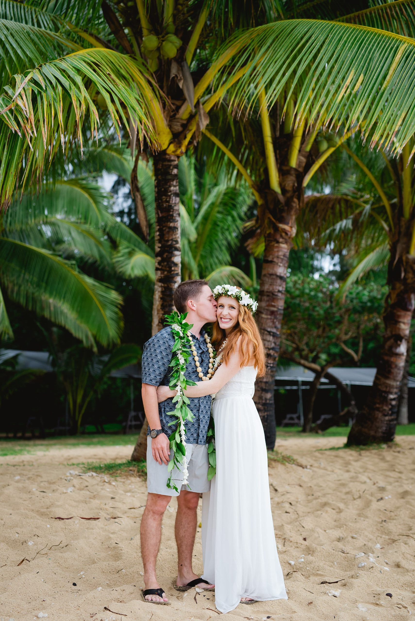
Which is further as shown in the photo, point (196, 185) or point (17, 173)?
point (196, 185)

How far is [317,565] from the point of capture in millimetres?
3666

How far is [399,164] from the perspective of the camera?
8.00 m

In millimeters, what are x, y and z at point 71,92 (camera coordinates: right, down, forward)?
(-942, -1508, 3498)

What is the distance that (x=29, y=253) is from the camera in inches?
408

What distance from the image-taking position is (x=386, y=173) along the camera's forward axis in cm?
912

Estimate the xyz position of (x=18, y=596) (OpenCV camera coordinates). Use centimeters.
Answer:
(-110, 167, 296)

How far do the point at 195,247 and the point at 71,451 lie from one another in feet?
21.3

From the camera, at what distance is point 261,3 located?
5.12 metres

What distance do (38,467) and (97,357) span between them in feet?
28.0

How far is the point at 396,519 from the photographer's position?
472cm

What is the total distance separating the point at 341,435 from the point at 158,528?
36.9 feet

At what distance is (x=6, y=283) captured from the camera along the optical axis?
11.0 metres

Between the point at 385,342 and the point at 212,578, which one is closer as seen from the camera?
the point at 212,578

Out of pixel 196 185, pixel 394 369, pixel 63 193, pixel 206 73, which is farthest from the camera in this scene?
pixel 196 185

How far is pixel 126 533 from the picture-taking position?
4.14 meters

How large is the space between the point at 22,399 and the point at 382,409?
12.4m

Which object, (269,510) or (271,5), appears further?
(271,5)

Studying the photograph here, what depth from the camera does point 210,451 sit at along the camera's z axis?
10.5 ft

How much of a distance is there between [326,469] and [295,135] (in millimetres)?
4447

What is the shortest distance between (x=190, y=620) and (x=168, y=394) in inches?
47.4

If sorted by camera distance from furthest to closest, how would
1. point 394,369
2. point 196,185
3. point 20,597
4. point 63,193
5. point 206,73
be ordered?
point 196,185, point 63,193, point 394,369, point 206,73, point 20,597

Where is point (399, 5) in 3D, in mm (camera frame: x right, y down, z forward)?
(1787, -2844, 4711)
